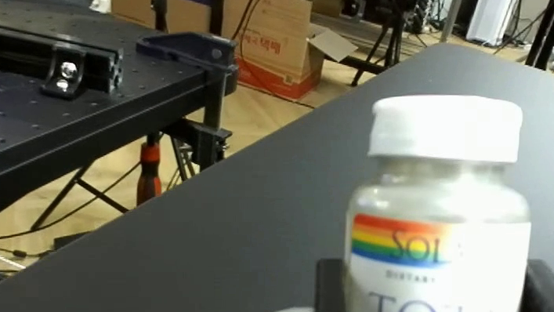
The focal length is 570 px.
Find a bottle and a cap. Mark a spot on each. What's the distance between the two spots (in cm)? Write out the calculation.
Bottle: pixel (436, 254), depth ≈ 13.6 cm
Cap: pixel (447, 127), depth ≈ 13.8 cm
Offset across the image ≈ 3.1 cm
Depth offset = 13.8 - 13.6 = 0.2 cm
Straight-line distance = sqrt(offset across the image^2 + depth offset^2) = sqrt(3.1^2 + 0.2^2) = 3.1 cm
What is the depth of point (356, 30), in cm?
392.2
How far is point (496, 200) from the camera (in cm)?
14.1
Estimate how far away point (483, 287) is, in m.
0.139
